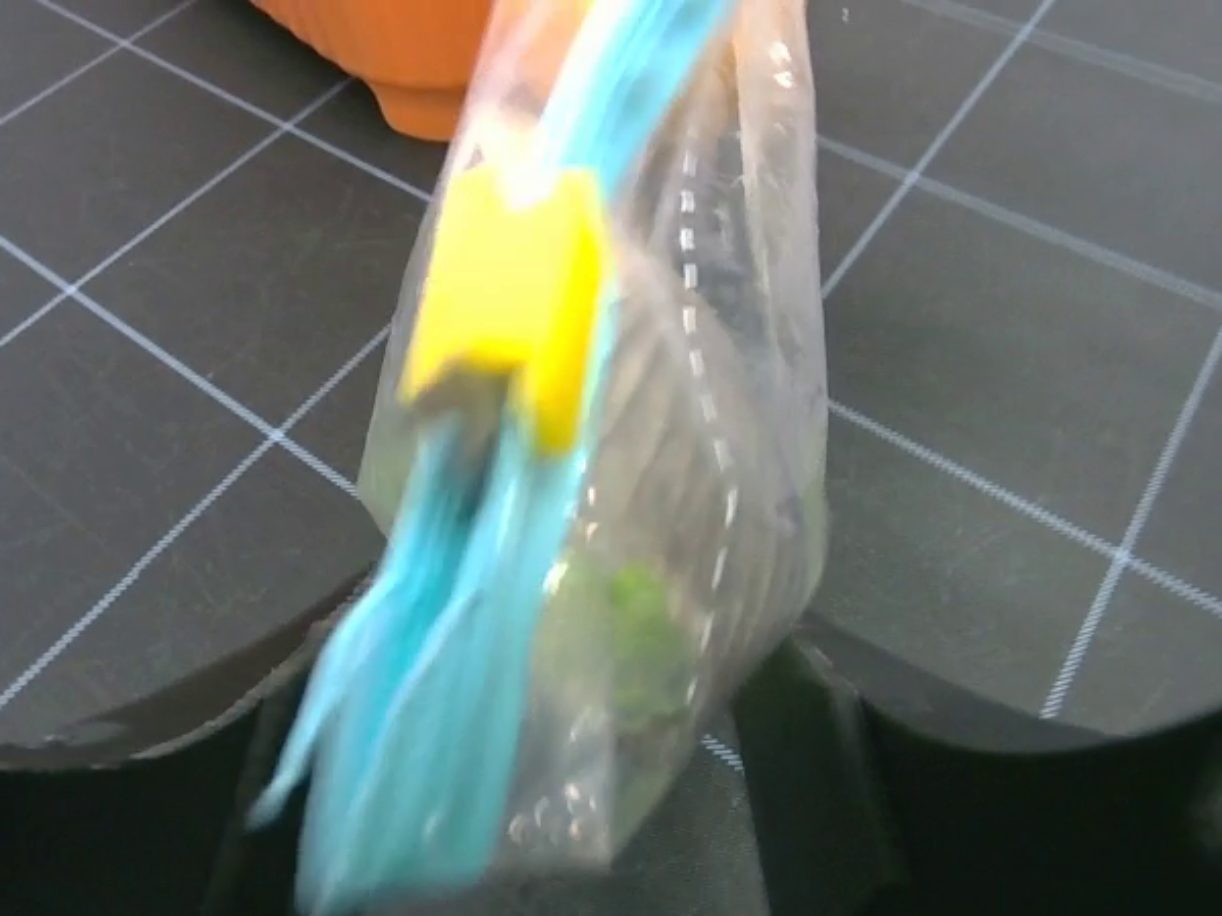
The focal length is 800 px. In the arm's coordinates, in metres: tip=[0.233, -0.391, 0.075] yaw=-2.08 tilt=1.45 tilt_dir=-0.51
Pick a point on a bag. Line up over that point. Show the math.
Bag: pixel (592, 549)
Spot straight below the gripper: (565, 592)
Offset right in the picture: about 0.008 m
Offset up in the picture: about -0.025 m (measured parallel to the ground, though from here the point appears above the landing spot)
Picture right, in the arm's axes = (cos(yaw), sin(yaw)) = (cos(-2.08), sin(-2.08)) = (-0.487, -0.873)
Picture up, in the arm's axes = (-sin(yaw), cos(yaw)) = (0.873, -0.487)
Move = offset right * picture right + offset up * picture up = 0.008 * (-0.487, -0.873) + (-0.025) * (0.873, -0.487) = (-0.026, 0.005) m
Goal = tip + move = (0.233, -0.391) + (-0.026, 0.005) = (0.207, -0.386) m
Distance to move = sqrt((-0.026)^2 + 0.005^2) = 0.026 m
Lined up before the move (within 0.02 m)? 0.026 >= 0.02, so no
